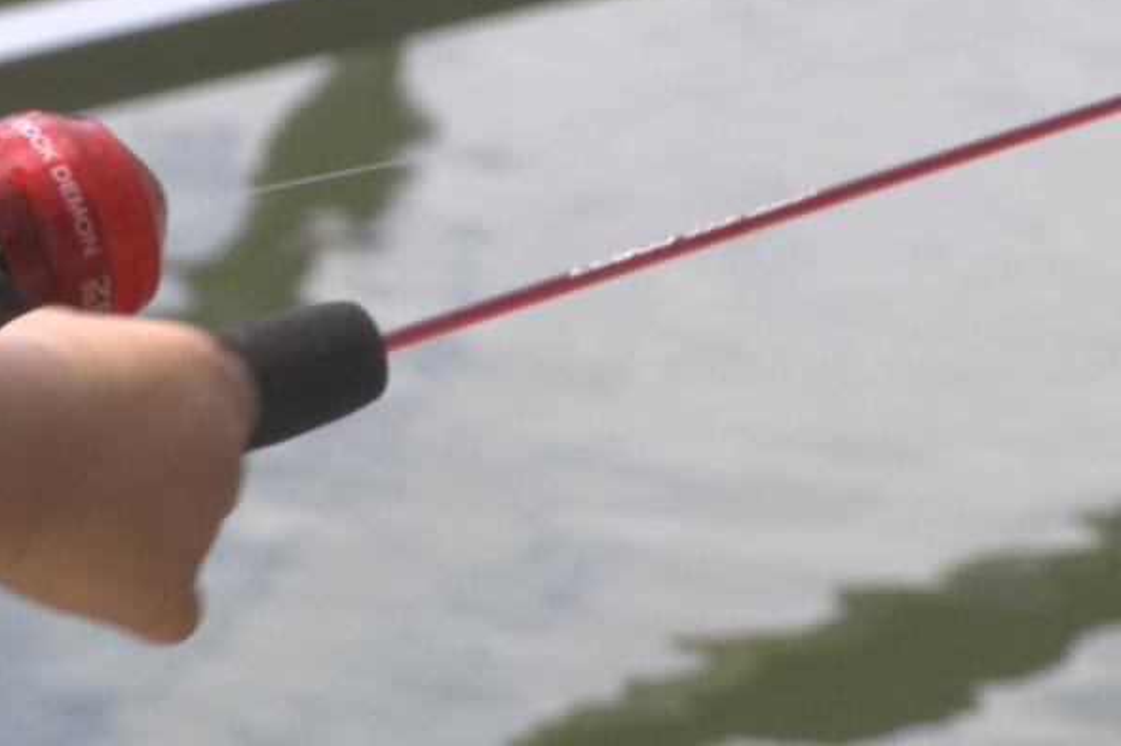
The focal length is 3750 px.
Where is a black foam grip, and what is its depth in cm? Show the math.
Position in the image: (310, 367)
Opposite edges: (259, 386), (380, 338)
Size in the image = sqrt((380 - 259)**2 + (386 - 338)**2) = 130 px
Actual size ~ 2.9 cm
Distance from the camera = focal length * actual size / size in the image = 3750 * 2.9 / 130 = 83.7 cm
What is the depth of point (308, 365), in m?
0.827
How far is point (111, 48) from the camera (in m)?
1.416
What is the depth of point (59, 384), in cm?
77.2
